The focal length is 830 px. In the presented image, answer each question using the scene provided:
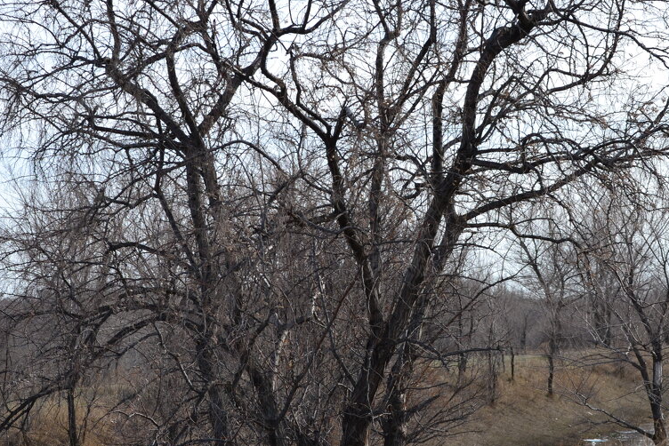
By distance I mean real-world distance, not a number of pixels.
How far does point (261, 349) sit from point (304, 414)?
1.00m

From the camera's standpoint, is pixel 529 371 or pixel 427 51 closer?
pixel 427 51

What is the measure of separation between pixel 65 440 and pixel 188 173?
12.3 metres

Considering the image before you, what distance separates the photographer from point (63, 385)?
8288mm

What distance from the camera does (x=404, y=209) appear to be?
7.76 meters

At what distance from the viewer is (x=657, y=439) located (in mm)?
16817

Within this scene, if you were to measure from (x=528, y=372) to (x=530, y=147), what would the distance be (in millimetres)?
26542

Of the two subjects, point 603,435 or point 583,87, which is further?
point 603,435

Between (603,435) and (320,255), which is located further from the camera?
(603,435)

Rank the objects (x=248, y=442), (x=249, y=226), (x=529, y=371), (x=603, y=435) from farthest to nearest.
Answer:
(x=529, y=371) → (x=603, y=435) → (x=248, y=442) → (x=249, y=226)

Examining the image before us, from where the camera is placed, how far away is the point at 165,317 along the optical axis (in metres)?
8.32

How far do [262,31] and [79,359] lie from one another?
3863mm

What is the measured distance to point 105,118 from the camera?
8.25 meters

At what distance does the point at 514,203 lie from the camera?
26.4 feet

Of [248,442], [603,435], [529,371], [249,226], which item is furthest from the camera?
[529,371]

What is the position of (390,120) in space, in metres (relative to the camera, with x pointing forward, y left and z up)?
(8.25, -0.56, 1.01)

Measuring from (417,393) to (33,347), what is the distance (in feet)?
16.5

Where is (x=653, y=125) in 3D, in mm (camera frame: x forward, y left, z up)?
(7676, -2916, 890)

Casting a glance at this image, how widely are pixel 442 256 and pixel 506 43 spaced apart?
2.22 meters

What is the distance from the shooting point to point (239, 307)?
799 cm

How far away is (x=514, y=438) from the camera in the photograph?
26.1m

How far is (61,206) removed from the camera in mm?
9248

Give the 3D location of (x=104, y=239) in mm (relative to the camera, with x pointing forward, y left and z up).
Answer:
(8816, 2434, -175)
